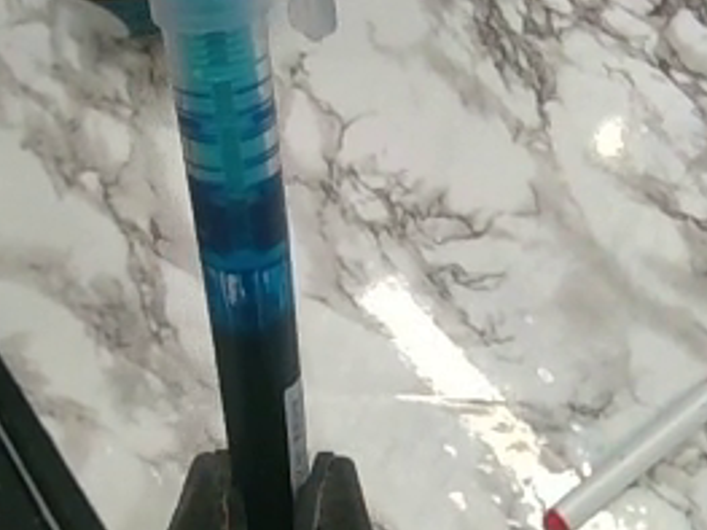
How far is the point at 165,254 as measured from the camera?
537mm

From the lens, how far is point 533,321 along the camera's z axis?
1.576 feet

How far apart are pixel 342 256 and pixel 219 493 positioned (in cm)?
39.5

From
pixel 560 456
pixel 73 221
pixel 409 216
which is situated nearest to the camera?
pixel 560 456

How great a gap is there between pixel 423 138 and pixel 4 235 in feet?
0.752

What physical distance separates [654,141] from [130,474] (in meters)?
0.293

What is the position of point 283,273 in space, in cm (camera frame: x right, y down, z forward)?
(-0.7, 0.1, 11.2)

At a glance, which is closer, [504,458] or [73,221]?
[504,458]

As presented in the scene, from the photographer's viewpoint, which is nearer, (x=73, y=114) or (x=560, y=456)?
(x=560, y=456)

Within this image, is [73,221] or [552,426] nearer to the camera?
[552,426]

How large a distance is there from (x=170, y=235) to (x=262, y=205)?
0.443m

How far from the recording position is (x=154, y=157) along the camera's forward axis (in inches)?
22.21

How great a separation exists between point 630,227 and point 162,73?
0.267 metres

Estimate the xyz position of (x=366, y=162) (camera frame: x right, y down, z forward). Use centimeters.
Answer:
(0.6, -5.0, 53.5)

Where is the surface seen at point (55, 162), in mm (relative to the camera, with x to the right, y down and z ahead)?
(-163, -55, 578)

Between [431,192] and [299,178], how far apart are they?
6.8 cm

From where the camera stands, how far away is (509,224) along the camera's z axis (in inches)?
19.83

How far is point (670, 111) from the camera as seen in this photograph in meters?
0.512

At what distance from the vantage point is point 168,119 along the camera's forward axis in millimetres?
573

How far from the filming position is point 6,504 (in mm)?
494

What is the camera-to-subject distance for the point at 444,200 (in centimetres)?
51.7

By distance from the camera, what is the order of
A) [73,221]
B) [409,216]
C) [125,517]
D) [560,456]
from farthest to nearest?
[73,221]
[409,216]
[125,517]
[560,456]

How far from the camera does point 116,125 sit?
0.579 meters
